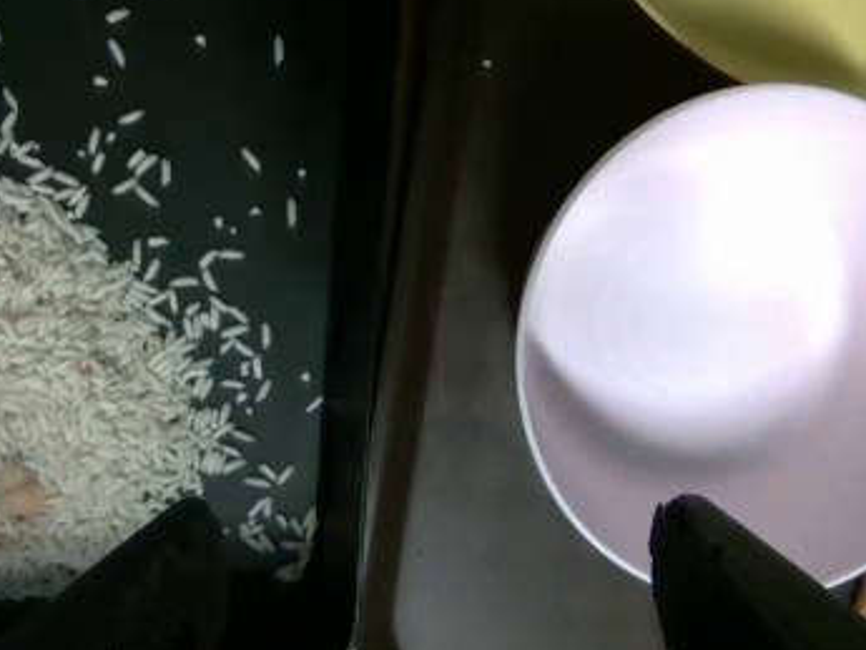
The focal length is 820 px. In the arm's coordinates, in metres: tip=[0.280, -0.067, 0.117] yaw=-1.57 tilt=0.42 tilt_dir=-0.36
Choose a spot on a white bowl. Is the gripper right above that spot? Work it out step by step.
White bowl: pixel (764, 327)
Going straight down, the gripper lands at: (358, 359)
Error right in the picture ≈ 0.116 m
Error up in the picture ≈ 0.006 m
Picture right, in the arm's axes = (cos(yaw), sin(yaw)) = (cos(-1.57), sin(-1.57)) = (0.001, -1.000)
Picture up, in the arm's axes = (-sin(yaw), cos(yaw)) = (1.000, 0.001)
Move = error right × picture right + error up × picture up = 0.116 × (0.001, -1.000) + 0.006 × (1.000, 0.001) = (0.006, -0.116) m
Goal = tip + move = (0.280, -0.067) + (0.006, -0.116) = (0.286, -0.183) m
Distance to move = √(0.006² + (-0.116)²) = 0.116 m
Lined up (within 0.02 m)? 0.116 ≥ 0.02, so no
